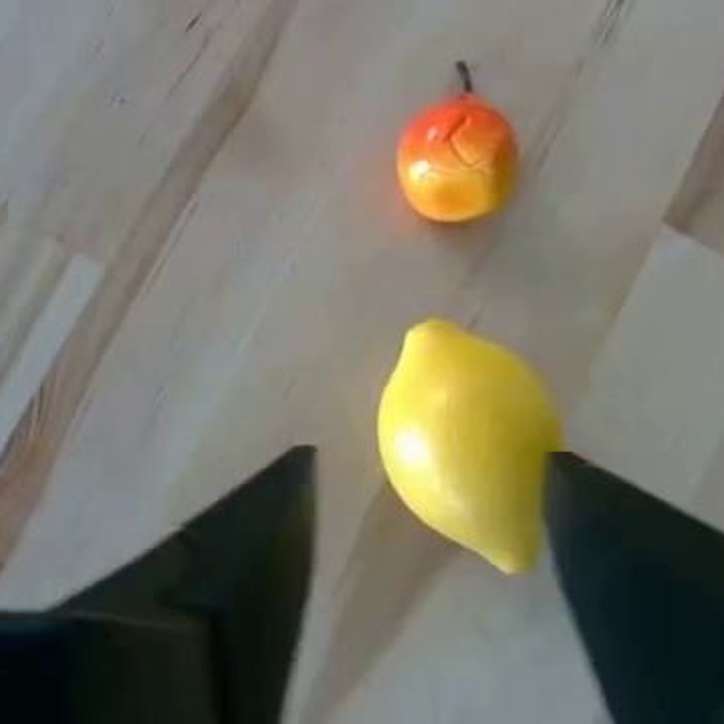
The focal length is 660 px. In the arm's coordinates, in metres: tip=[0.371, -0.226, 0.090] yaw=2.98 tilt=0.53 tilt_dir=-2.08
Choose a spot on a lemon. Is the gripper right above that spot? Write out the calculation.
Lemon: at (468, 422)
Where the gripper would land: (354, 476)
Gap right in the image ≈ 0.019 m
Gap up in the image ≈ 0.012 m
Image right, in the arm's axes = (cos(yaw), sin(yaw)) = (cos(2.98), sin(2.98)) = (-0.987, 0.161)
Image up, in the arm's axes = (-sin(yaw), cos(yaw)) = (-0.161, -0.987)
Move = gap right · image right + gap up · image up = 0.019 · (-0.987, 0.161) + 0.012 · (-0.161, -0.987) = (-0.021, -0.009) m
Target = tip + move = (0.371, -0.226) + (-0.021, -0.009) = (0.350, -0.235) m
Distance to move = √((-0.021)² + (-0.009)²) = 0.023 m
Lined up (within 0.02 m)? 0.023 ≥ 0.02, so no
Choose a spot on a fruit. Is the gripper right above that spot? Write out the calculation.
Fruit: at (458, 158)
Where the gripper would land: (354, 476)
Gap right in the image ≈ 0.021 m
Gap up in the image ≈ 0.078 m
Image right, in the arm's axes = (cos(yaw), sin(yaw)) = (cos(2.98), sin(2.98)) = (-0.987, 0.161)
Image up, in the arm's axes = (-sin(yaw), cos(yaw)) = (-0.161, -0.987)
Move = gap right · image right + gap up · image up = 0.021 · (-0.987, 0.161) + 0.078 · (-0.161, -0.987) = (-0.033, -0.074) m
Target = tip + move = (0.371, -0.226) + (-0.033, -0.074) = (0.338, -0.300) m
Distance to move = √((-0.033)² + (-0.074)²) = 0.081 m
Lined up (within 0.02 m)? 0.081 ≥ 0.02, so no
